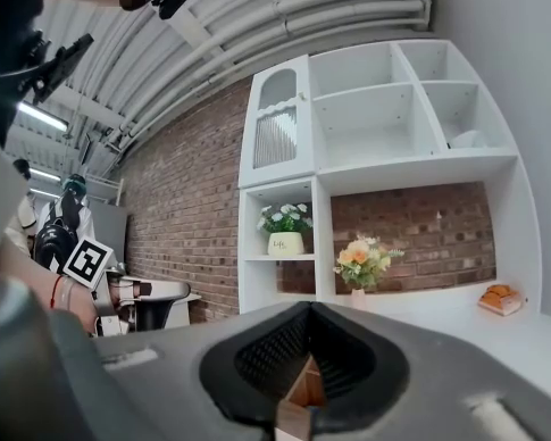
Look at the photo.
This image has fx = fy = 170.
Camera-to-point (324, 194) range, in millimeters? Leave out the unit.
603
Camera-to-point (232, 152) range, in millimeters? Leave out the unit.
1183
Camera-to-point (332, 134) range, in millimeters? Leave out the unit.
743
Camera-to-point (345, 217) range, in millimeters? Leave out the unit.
740
